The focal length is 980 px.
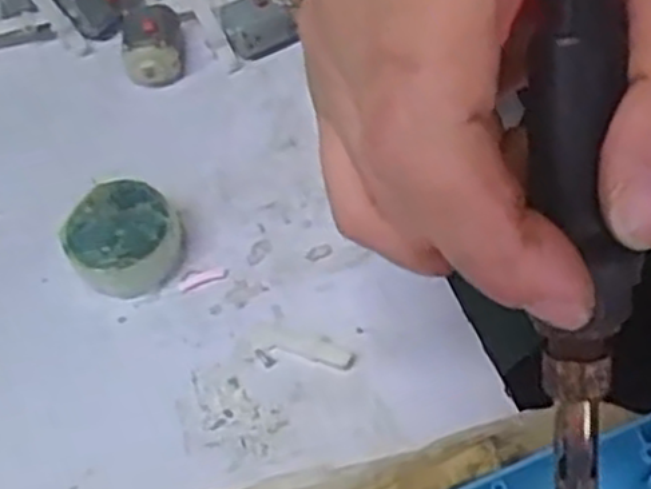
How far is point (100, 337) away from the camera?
0.29 m

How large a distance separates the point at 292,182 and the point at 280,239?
23 mm

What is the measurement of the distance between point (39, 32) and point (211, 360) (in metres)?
0.15

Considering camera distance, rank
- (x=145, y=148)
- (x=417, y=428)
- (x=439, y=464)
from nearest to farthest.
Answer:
(x=439, y=464) < (x=417, y=428) < (x=145, y=148)

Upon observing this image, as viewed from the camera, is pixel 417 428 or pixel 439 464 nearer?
pixel 439 464

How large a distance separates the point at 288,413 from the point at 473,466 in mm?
71

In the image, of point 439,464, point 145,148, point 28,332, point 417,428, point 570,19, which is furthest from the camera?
point 145,148

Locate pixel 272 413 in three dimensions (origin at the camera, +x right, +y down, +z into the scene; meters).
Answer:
(-0.015, 0.047, 0.274)

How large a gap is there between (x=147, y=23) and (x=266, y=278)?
0.10 m

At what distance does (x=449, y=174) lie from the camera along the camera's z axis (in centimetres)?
15.4

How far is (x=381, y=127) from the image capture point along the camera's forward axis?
0.507 ft

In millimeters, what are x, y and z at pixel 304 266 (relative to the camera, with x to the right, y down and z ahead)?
(-6, 7, 300)

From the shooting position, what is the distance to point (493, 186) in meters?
0.15

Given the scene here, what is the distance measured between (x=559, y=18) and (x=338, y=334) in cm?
14.0

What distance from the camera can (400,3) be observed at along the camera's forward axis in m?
0.16

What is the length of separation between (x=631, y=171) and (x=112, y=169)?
209 mm

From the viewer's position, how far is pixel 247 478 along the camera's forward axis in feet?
0.87

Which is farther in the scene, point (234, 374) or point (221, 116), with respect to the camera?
point (221, 116)

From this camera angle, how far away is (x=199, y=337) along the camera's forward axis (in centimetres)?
29.0

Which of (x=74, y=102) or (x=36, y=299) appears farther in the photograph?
(x=74, y=102)

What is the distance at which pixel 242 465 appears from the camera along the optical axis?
267 millimetres

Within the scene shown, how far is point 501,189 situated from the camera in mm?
155

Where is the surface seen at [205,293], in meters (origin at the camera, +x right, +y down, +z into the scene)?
(-0.036, 0.015, 0.298)
